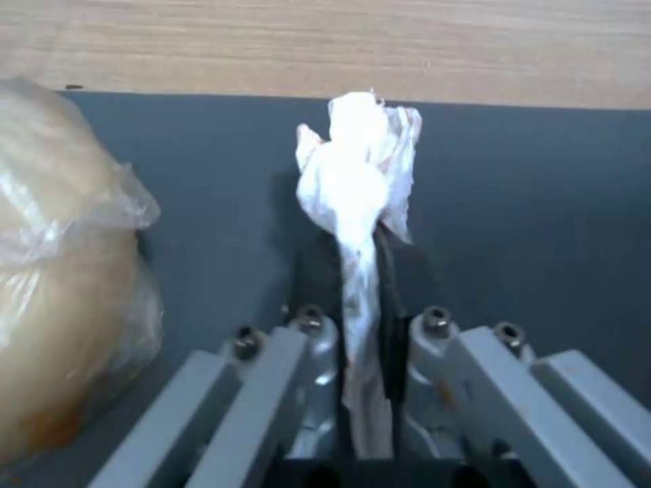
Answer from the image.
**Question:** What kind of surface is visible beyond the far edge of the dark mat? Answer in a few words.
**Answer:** a light wood-grain surface

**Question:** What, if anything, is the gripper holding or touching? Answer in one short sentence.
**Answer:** The gripper is holding a crumpled white piece of what looks like tissue or thin plastic.

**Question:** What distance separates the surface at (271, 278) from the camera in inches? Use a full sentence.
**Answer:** The surface at (271, 278) appears at a camera distance of 4.6 inches.

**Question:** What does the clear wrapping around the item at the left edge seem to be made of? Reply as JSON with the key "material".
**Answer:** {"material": "plastic"}

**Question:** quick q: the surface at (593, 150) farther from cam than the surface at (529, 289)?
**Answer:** yes

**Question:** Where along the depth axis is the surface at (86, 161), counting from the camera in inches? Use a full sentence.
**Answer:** The surface at (86, 161) lies at roughly 3.2 inches from the camera.

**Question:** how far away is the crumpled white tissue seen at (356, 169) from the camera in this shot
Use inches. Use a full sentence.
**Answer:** Along the camera's viewing axis, the crumpled white tissue seen at (356, 169) is 4.5 inches out.

